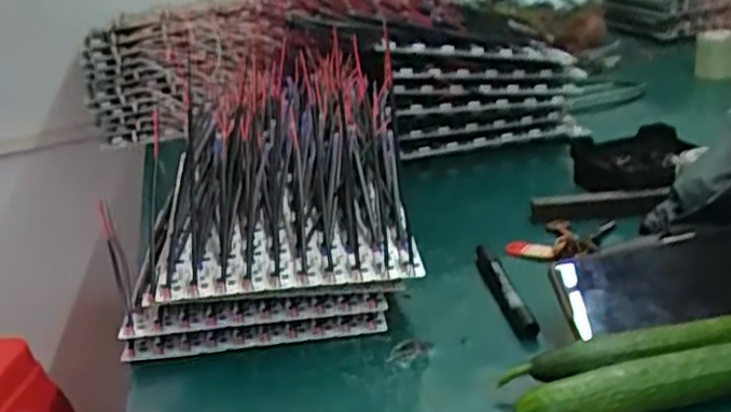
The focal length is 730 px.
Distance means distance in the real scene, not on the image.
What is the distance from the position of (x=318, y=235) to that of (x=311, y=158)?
0.112m

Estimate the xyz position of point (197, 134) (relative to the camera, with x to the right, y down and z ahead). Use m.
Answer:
(-0.160, -0.069, 0.703)

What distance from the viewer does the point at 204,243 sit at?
1.873 feet

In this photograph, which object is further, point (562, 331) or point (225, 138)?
point (225, 138)

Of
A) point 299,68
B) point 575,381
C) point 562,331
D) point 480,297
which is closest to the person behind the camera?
point 575,381

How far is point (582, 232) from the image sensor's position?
687 millimetres

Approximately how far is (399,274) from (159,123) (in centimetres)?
62.3

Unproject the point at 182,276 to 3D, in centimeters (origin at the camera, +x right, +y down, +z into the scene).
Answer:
(-13.5, 5.2, 54.4)

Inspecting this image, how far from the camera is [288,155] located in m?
0.660

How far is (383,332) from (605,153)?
1.229 feet

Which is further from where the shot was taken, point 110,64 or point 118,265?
point 110,64

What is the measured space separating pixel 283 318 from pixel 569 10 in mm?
1010

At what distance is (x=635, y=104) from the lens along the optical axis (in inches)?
41.64

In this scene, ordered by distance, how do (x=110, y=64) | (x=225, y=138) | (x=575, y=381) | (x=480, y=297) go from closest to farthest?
(x=575, y=381), (x=480, y=297), (x=225, y=138), (x=110, y=64)

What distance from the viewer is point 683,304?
1.699 ft

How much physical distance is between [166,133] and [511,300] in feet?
2.170

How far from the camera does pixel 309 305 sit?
0.551 metres

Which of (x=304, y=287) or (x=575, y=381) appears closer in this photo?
(x=575, y=381)

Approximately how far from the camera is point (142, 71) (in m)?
1.071

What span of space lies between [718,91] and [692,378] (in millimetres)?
798

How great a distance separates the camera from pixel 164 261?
22.54 inches

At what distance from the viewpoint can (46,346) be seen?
4.911 feet

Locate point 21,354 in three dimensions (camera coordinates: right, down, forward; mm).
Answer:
(-474, 204, 1011)
